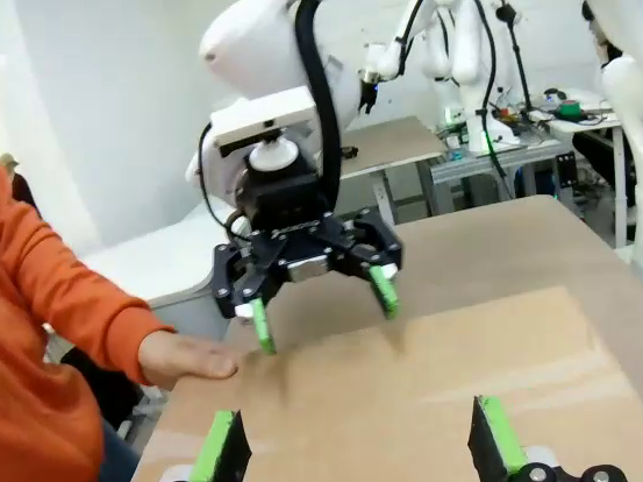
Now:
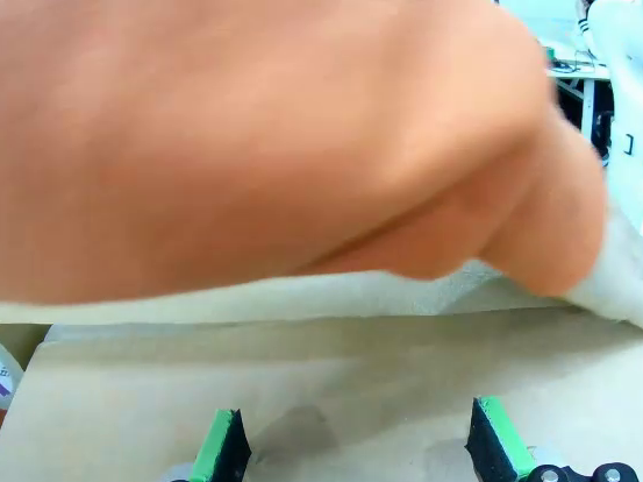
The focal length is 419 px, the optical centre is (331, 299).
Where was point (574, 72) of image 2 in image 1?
[601, 123]
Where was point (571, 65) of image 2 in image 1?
[597, 115]
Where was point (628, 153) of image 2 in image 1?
out of view
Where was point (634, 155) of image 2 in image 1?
out of view
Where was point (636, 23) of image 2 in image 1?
out of view
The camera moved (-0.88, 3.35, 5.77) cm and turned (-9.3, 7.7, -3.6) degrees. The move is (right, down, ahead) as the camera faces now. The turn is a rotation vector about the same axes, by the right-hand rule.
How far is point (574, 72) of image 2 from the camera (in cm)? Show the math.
In image 1: (601, 123)
Lens distortion: too large to triangulate
Estimated depth ≈ 133.6 cm
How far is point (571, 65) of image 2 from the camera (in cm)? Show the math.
In image 1: (597, 115)
Lens distortion: too large to triangulate
Estimated depth ≈ 139.7 cm
